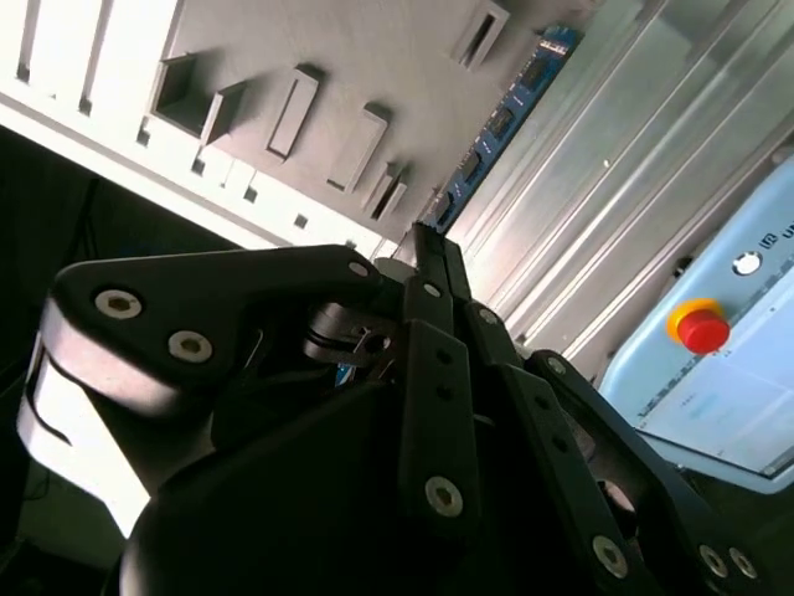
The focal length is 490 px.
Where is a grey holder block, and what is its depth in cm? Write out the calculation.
Pixel: (489, 19)
Edges: (467, 26), (493, 42)
Apparent size = sqrt((493 - 467)^2 + (42 - 26)^2) = 31 px
Physical size: about 1.7 cm
Depth = focal length * physical size / apparent size = 490 * 1.7 / 31 = 26.9 cm
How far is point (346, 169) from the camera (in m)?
0.32
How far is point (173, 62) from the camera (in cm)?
27.4
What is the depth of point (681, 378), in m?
0.36
